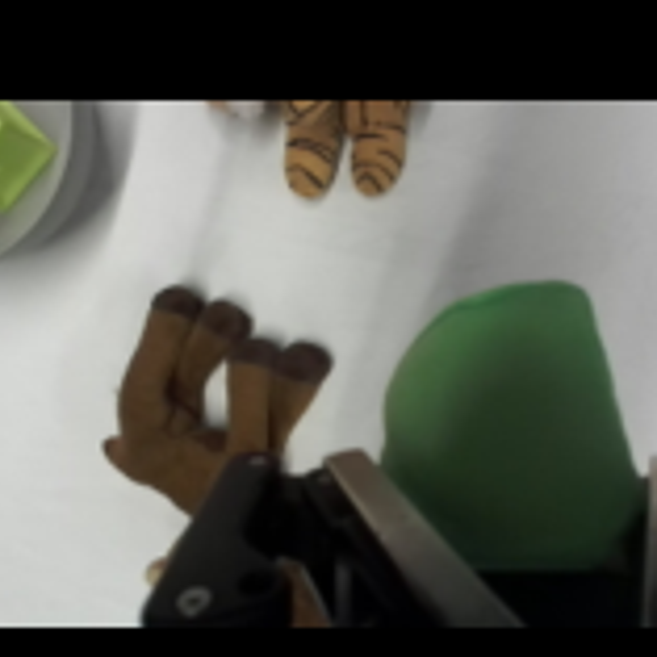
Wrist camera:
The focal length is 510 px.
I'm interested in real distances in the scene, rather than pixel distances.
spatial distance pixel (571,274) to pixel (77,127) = 11.8 in
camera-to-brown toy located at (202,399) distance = 13.2 in
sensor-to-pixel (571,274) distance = 12.6 in
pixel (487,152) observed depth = 12.6 in
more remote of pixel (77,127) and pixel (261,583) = pixel (77,127)
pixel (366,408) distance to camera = 13.2 in
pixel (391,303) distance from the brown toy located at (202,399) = 5.5 in
